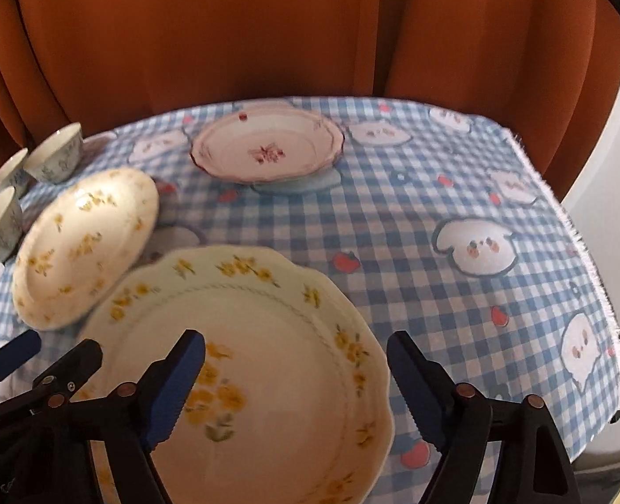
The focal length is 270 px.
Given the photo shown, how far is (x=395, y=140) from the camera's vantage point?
364 millimetres

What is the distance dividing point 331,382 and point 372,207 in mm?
181

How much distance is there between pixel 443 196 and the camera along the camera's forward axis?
29.4 centimetres

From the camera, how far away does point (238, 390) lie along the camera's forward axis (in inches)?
6.19

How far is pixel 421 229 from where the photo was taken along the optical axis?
25.9cm

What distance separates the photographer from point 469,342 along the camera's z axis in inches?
7.44

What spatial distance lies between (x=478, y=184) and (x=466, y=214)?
0.083m

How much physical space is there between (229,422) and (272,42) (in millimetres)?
486

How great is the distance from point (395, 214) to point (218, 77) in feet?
1.223

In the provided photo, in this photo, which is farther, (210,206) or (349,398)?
(210,206)

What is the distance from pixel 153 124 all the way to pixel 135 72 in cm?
11.0

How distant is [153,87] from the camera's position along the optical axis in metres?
0.359

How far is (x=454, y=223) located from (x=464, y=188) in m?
0.079

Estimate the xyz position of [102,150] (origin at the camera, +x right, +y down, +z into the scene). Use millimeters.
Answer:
(-365, -187, 355)

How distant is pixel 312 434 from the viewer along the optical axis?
0.140 meters

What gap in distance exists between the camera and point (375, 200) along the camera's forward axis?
0.920 feet

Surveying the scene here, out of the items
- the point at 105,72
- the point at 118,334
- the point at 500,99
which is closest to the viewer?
the point at 118,334

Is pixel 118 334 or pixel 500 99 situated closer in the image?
pixel 118 334

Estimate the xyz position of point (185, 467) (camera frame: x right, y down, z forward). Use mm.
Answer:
(-78, 139, 120)

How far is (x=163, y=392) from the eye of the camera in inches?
2.68

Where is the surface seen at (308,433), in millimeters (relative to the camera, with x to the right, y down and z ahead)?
(1, 111, 140)

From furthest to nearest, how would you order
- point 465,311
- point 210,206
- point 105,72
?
point 105,72, point 210,206, point 465,311

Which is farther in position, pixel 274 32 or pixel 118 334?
pixel 274 32
